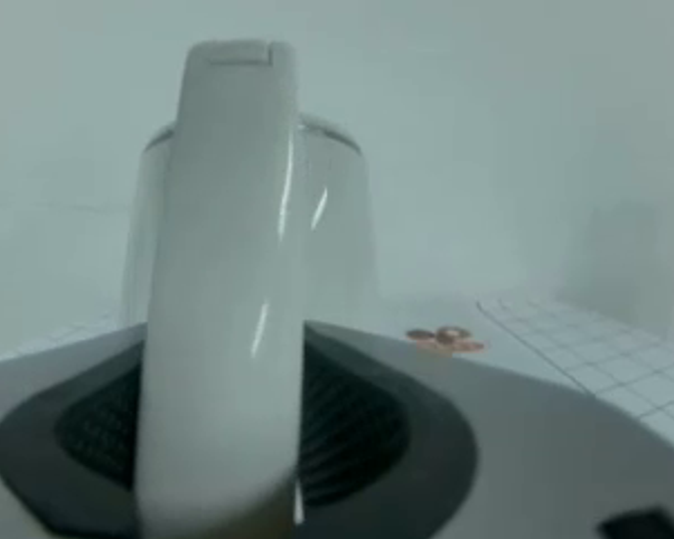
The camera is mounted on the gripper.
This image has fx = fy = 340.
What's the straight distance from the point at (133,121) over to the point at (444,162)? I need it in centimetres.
Somewhere around 72.2 centimeters.
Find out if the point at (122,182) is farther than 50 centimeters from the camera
Yes
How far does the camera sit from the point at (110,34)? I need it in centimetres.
Maybe 57.0 centimeters.
